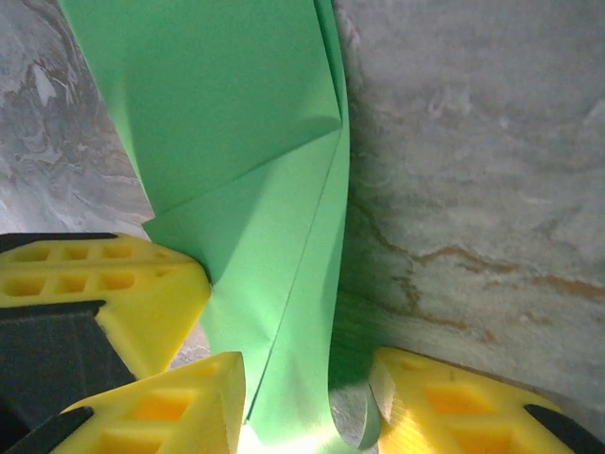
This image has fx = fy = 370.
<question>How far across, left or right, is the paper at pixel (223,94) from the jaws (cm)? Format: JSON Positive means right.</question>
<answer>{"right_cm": -2.2}</answer>
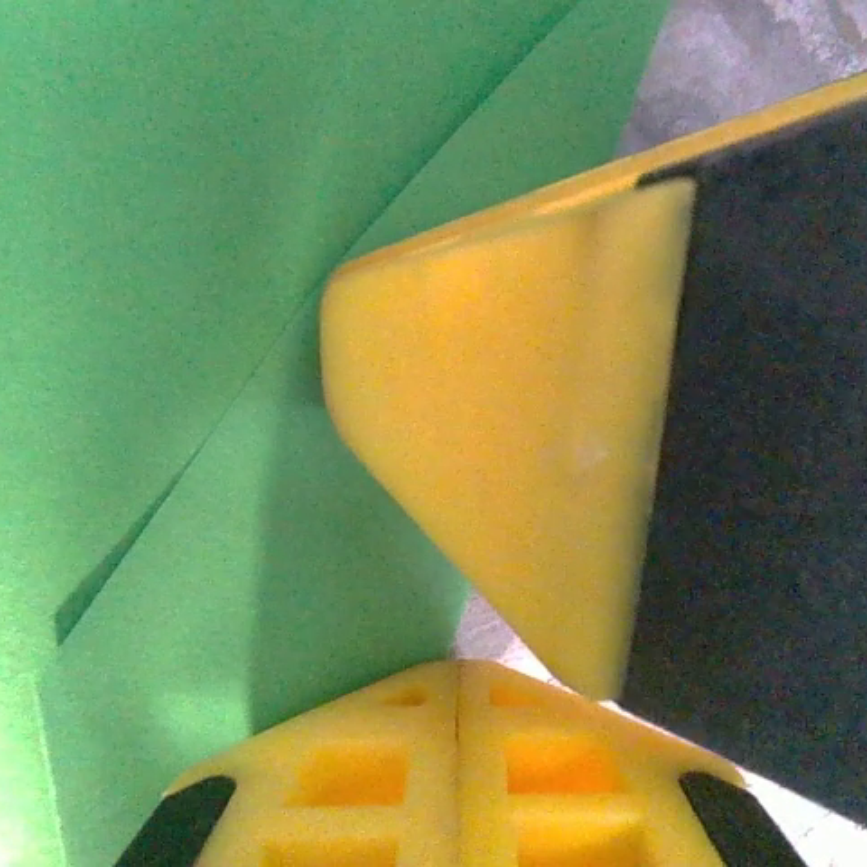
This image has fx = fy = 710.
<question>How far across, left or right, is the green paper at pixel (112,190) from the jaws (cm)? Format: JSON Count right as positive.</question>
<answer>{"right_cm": -2.8}</answer>
